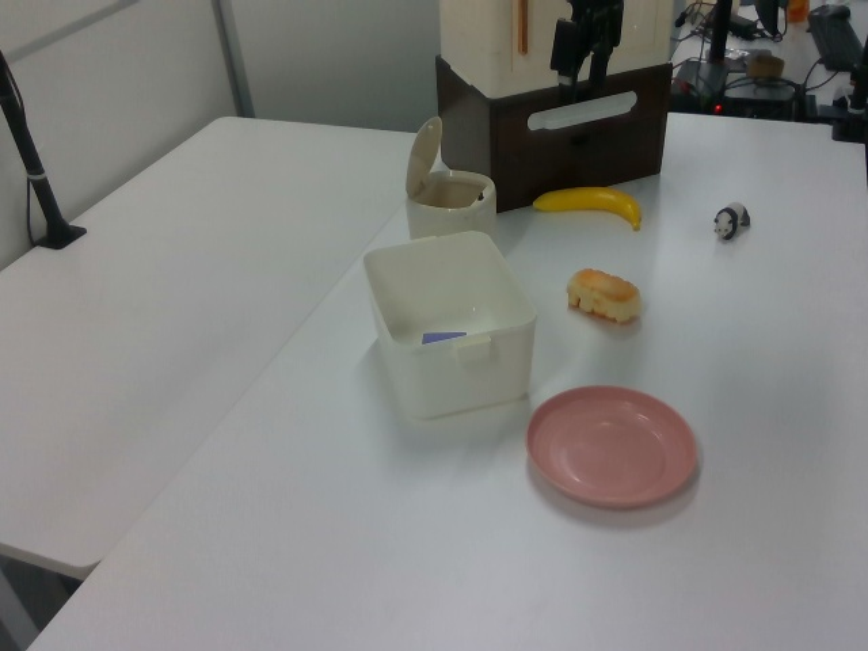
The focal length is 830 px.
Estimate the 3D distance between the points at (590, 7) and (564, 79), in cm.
8.8
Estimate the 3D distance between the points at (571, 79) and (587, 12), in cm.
7.9
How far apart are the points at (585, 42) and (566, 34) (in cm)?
4.5
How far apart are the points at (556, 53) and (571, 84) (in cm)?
4.9
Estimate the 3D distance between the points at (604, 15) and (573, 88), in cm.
10.0
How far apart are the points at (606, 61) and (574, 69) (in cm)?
10.1
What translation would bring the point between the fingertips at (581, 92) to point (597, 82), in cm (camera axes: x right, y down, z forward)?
2.7, -2.2, 2.7
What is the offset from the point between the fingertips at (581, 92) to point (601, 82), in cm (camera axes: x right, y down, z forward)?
3.2, -2.1, 2.4
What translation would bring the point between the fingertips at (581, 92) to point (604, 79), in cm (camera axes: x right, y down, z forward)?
3.4, -2.4, 2.0
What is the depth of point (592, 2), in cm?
98.8
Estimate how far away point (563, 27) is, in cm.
98.9
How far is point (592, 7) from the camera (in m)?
0.992
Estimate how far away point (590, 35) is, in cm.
101.8
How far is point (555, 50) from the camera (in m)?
1.004
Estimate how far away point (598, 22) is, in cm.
103.1
